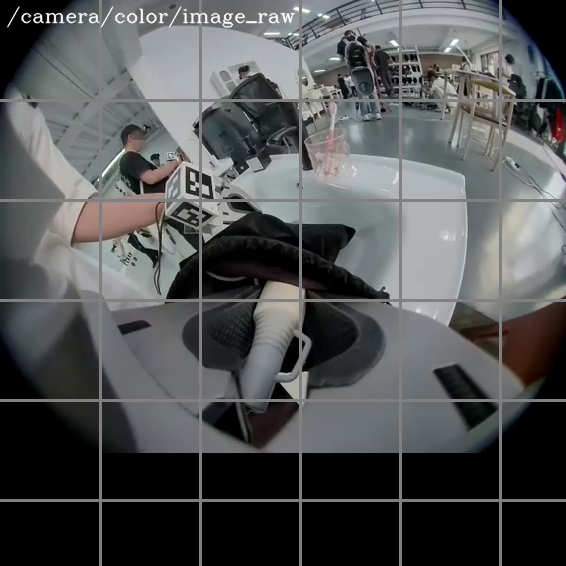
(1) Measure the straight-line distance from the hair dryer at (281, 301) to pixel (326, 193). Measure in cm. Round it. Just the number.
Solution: 27
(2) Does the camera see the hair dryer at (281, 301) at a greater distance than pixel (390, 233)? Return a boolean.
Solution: False
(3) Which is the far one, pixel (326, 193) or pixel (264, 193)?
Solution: pixel (264, 193)
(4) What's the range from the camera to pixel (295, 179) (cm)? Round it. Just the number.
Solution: 36
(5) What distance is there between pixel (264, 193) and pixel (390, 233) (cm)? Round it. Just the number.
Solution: 45
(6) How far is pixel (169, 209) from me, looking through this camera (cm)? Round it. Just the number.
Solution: 16
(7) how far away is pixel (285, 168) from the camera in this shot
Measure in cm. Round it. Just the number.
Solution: 42
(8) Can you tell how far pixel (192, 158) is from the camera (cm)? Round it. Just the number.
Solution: 153
